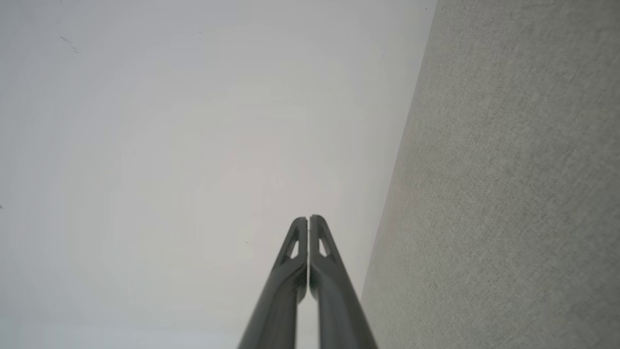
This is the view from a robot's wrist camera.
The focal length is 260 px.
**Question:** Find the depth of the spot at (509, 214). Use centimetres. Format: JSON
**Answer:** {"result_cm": 16.8}

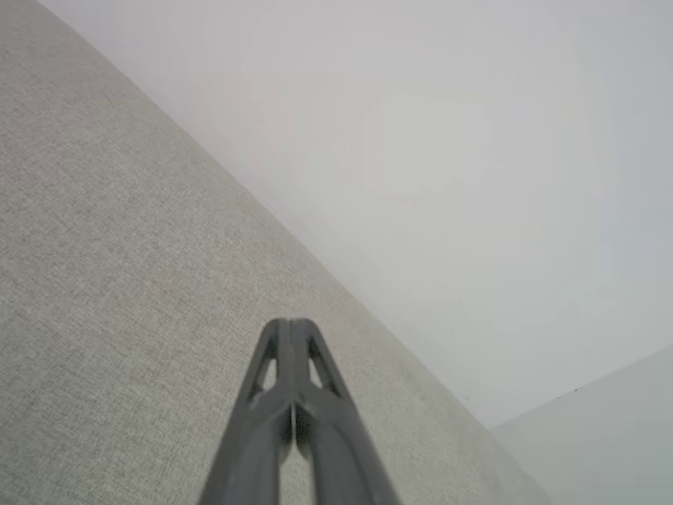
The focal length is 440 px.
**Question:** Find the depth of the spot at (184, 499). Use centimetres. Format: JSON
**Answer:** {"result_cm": 18.7}

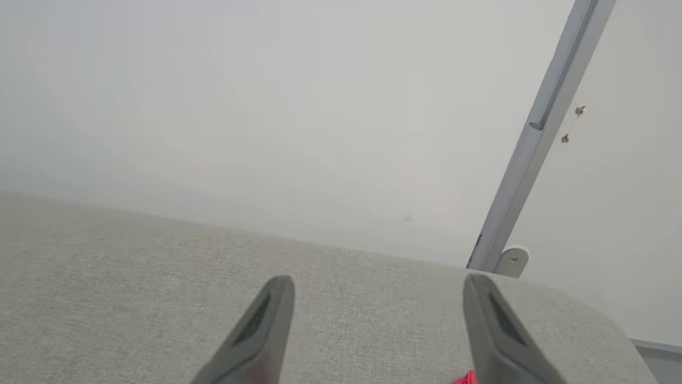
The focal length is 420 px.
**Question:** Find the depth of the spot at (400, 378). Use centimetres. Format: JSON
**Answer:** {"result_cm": 28.1}

